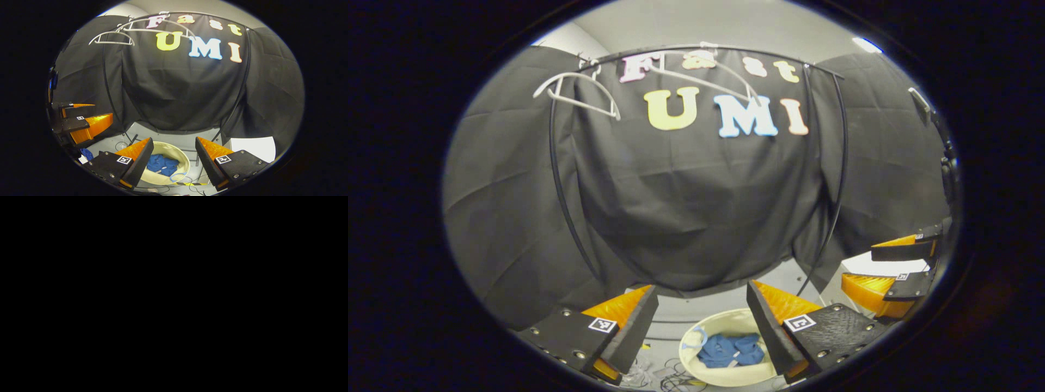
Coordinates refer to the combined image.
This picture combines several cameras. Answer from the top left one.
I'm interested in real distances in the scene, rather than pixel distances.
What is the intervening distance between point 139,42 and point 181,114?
110.2 cm

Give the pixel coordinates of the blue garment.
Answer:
(162, 164)

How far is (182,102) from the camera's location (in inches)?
36.05

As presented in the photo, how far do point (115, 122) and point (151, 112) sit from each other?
0.459 metres

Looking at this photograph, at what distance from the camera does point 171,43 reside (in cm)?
73.8

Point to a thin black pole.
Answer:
[108, 89]

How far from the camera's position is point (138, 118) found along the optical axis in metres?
1.053

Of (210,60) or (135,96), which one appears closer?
(210,60)

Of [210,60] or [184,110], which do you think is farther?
[184,110]

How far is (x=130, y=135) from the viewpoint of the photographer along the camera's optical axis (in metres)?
0.839

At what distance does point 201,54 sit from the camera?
0.733m

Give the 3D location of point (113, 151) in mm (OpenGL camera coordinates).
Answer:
(-675, -641, -614)

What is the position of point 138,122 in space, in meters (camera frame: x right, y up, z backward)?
(-0.460, -0.332, -1.029)

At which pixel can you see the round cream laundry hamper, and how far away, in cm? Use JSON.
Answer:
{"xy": [181, 160], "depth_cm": 51.7}

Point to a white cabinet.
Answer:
[253,148]

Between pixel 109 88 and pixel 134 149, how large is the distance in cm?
94.0

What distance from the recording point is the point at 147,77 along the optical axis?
875mm

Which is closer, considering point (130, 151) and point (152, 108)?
point (130, 151)

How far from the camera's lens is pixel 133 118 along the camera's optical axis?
1019 mm

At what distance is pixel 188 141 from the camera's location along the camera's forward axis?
91.5 cm

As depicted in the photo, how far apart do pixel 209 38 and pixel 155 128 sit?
1333mm
